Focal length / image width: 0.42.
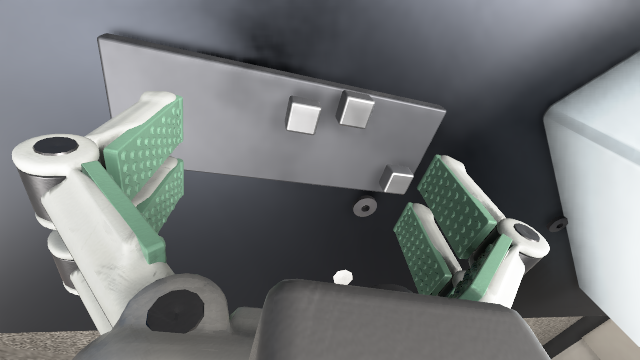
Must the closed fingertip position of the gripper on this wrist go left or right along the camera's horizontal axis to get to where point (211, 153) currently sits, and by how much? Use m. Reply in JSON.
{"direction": "left", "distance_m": 0.069}

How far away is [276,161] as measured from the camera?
207 mm

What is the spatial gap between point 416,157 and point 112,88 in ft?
0.69

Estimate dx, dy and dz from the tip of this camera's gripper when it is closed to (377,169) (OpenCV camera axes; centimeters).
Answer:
(5.3, -0.5, 9.1)

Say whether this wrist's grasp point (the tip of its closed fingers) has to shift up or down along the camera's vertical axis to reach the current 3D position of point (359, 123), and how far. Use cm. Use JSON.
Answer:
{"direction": "up", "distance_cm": 3.4}

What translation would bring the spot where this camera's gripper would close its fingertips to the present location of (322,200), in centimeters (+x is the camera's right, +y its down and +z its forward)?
(0.9, 2.1, 11.7)

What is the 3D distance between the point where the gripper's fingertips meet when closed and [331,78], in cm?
8.6

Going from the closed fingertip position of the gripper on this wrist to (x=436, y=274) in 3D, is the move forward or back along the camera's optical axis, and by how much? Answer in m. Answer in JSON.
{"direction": "back", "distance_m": 0.020}

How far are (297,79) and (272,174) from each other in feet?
0.24

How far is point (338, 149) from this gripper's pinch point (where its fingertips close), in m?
0.08

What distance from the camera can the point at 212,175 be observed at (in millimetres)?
220

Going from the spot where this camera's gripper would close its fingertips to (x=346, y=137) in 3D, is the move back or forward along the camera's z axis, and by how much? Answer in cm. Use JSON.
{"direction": "forward", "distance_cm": 6.9}

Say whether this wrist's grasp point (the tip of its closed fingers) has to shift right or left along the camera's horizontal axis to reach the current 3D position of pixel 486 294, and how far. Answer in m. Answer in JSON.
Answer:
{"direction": "right", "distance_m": 0.047}

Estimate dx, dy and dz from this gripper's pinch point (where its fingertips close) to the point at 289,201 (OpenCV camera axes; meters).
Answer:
(-0.020, 0.022, 0.112)

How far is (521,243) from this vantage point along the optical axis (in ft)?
0.29

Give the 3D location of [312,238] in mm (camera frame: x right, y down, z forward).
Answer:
(-7, 58, 280)

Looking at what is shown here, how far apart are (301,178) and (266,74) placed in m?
0.08

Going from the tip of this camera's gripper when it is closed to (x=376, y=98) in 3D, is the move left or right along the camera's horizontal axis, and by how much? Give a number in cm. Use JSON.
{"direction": "right", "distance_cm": 4.5}

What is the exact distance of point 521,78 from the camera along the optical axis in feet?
0.69

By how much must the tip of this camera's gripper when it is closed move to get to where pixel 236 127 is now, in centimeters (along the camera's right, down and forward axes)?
(-4.9, -3.2, 5.1)
